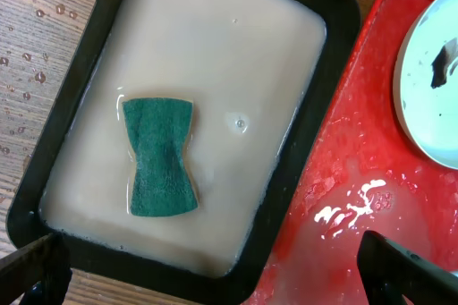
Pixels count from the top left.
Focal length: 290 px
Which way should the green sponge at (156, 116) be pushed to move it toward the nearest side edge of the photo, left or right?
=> left
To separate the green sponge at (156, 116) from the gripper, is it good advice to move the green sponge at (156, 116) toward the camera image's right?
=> no
